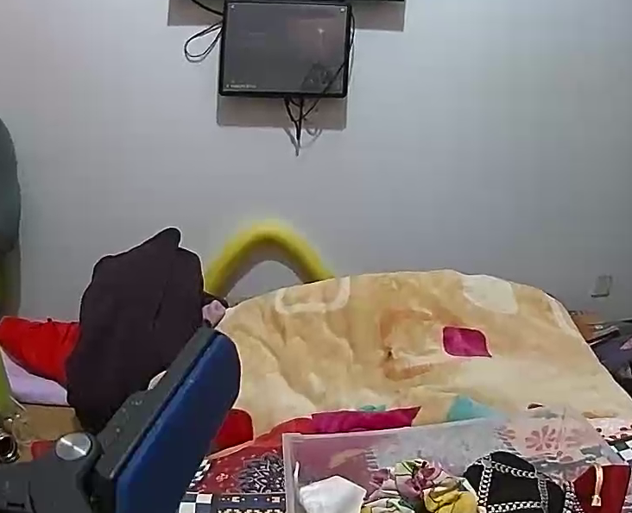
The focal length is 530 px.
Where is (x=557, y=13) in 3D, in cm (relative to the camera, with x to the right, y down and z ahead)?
(81.2, -84.8, 156.4)

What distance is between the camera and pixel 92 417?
0.91 meters

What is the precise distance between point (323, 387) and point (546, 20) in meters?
1.47

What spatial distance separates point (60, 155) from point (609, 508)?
1777 mm

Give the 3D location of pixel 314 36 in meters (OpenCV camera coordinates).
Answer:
(-0.025, -0.650, 1.499)

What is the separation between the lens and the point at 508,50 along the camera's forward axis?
1.60 meters

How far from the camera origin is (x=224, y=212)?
5.665ft

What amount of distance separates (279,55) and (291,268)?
687 millimetres

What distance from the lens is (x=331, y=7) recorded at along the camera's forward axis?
1.48 m

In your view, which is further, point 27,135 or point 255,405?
point 27,135

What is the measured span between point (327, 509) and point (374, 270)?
58.29 inches

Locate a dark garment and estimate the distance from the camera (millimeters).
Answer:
[140, 317], 969 millimeters

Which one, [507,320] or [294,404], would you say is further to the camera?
[507,320]

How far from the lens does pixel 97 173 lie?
166.5 cm

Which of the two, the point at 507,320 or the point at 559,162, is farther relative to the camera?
the point at 559,162

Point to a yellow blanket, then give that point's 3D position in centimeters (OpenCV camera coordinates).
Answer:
[390,343], at (12.9, 15.6, 93.6)

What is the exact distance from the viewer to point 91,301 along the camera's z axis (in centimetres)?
103.9

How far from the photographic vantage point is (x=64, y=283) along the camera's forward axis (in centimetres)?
176.4

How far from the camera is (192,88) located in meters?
1.60
